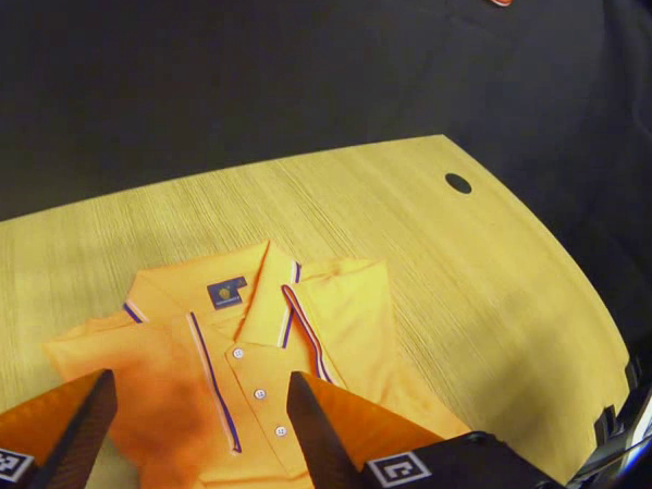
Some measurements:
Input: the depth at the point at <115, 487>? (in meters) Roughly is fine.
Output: 0.18
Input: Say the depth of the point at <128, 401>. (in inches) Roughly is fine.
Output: 9
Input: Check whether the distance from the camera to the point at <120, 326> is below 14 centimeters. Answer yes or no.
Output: no
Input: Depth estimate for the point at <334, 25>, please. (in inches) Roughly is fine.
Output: 14
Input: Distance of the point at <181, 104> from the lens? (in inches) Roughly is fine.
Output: 13
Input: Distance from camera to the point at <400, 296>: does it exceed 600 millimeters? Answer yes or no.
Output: no
